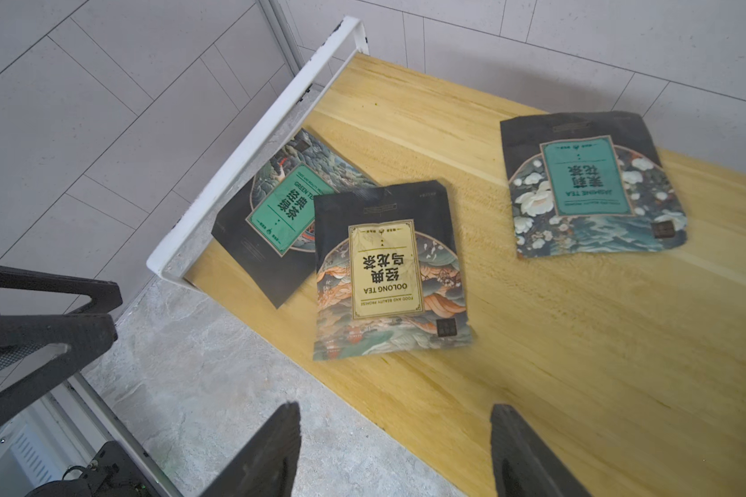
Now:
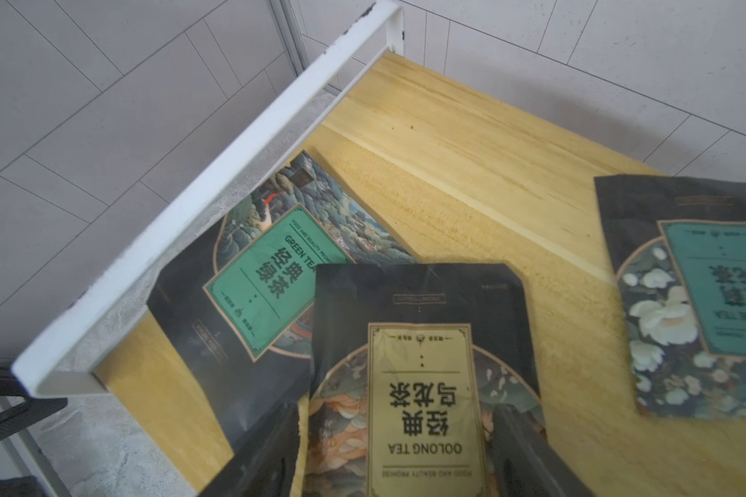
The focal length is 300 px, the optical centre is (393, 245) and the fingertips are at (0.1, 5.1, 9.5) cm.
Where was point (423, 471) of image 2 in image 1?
[384, 300]
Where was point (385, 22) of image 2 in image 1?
[351, 33]
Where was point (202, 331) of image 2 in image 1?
[248, 244]
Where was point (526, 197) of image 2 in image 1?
[453, 140]
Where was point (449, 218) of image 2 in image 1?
[402, 160]
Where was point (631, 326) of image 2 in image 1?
[515, 209]
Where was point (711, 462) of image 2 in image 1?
[560, 279]
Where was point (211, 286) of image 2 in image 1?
[251, 218]
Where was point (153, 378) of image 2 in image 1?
[220, 275]
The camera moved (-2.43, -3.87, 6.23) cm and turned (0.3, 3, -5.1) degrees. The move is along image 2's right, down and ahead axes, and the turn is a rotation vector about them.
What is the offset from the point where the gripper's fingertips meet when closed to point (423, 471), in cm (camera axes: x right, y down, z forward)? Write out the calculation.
Match in image 1: (384, 300)
Lens distortion: small
Without the rotation = (384, 300) rotated by (-0.3, -3, 5.1) degrees = (363, 300)
Disparity in y = 300 − 471 = -171 px
Pixels from centre = 300 − 245 = 55 px
Depth = (focal length × move down − pixels from centre × move ahead) ÷ disparity = (300 × (-3.87) − 55 × 6.23) ÷ (-171) = (-1161 − 342.65) ÷ (-171) = -1503.65 ÷ (-171) = 8.8 cm
Right of the camera ≈ 0.9 cm
Down from the camera ≈ 6.2 cm
Offset = (right, down, depth) − fingertips = (0.9, 6.2, 8.8) − (0.1, 5.1, 9.5) = (0.8, 1.1, -0.7) cm
Between the fingers? yes
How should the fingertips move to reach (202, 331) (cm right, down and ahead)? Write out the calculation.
Match in image 1: (248, 244)
Lens distortion: small
Without the rotation = (248, 244) rotated by (-0.3, -3, 5.1) degrees = (229, 232)
Disparity in y = 232 − 331 = -99 px
Pixels from centre = 232 − 245 = -13 px
Depth = (focal length × move down − pixels from centre × move ahead) ÷ disparity = (300 × (-3.87) − (-13) × 6.23) ÷ (-99) = (-1161 − (-80.99)) ÷ (-99) = -1080.01 ÷ (-99) = 10.9 cm
Right of the camera ≈ -6.9 cm
Down from the camera ≈ 2.9 cm
Offset = (right, down, depth) − fingertips = (-6.9, 2.9, 10.9) − (0.1, 5.1, 9.5) = (-7.0, -2.2, 1.4) cm
Between the fingers? no
